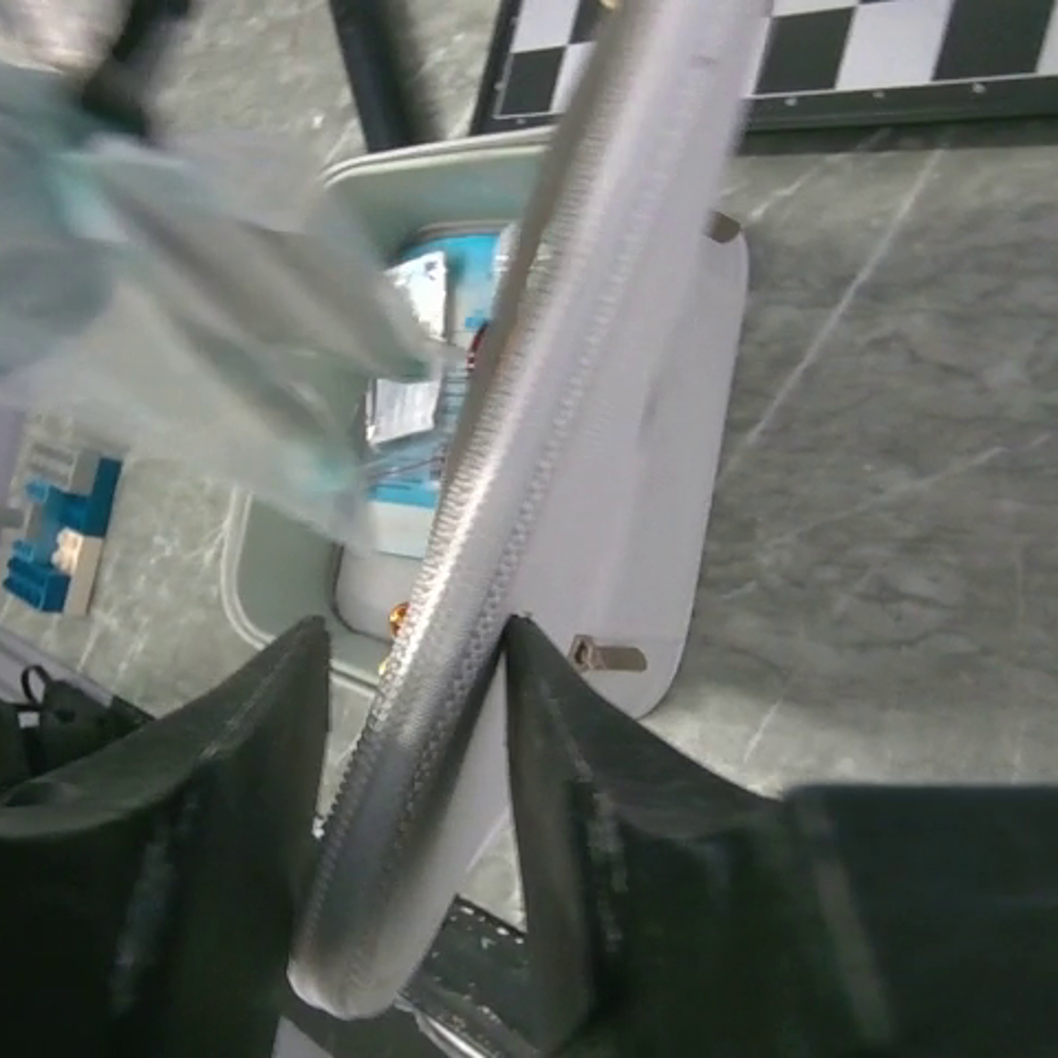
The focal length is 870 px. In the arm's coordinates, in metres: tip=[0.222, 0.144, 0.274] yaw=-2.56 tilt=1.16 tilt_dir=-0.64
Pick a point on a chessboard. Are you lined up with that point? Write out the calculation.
Chessboard: at (834, 60)
Going straight down, the gripper lands at: (842, 652)
Error right in the picture ≈ 0.021 m
Error up in the picture ≈ 0.243 m
Picture right, in the arm's axes = (cos(yaw), sin(yaw)) = (cos(-2.56), sin(-2.56)) = (-0.836, -0.549)
Picture up, in the arm's axes = (-sin(yaw), cos(yaw)) = (0.549, -0.836)
Move = error right × picture right + error up × picture up = 0.021 × (-0.836, -0.549) + 0.243 × (0.549, -0.836) = (0.116, -0.215) m
New position = tip + move = (0.222, 0.144) + (0.116, -0.215) = (0.338, -0.071) m
Length of the move = √(0.116² + (-0.215)²) = 0.244 m
Lined up (within 0.02 m)? 0.244 ≥ 0.02, so no
